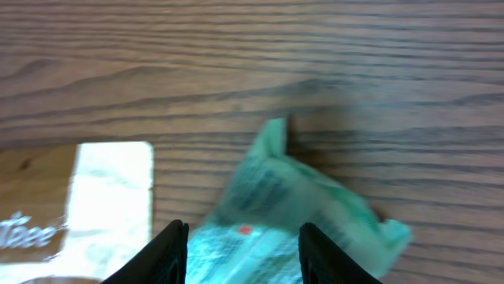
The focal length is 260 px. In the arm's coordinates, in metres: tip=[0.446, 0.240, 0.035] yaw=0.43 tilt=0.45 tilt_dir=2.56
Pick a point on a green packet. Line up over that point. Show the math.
Green packet: at (280, 196)
Where the gripper would land: (259, 218)
Gap right in the picture ≈ 0.009 m
Gap up in the picture ≈ 0.011 m
Picture right, in the arm's axes = (cos(yaw), sin(yaw)) = (cos(0.43), sin(0.43)) = (0.909, 0.417)
Picture up, in the arm's axes = (-sin(yaw), cos(yaw)) = (-0.417, 0.909)
Move = gap right × picture right + gap up × picture up = 0.009 × (0.909, 0.417) + 0.011 × (-0.417, 0.909) = (0.004, 0.014) m
Target = tip + move = (0.446, 0.240) + (0.004, 0.014) = (0.450, 0.254) m
Length of the move = √(0.004² + 0.014²) = 0.015 m
Already lined up (within 0.02 m)? 0.015 < 0.02, so yes
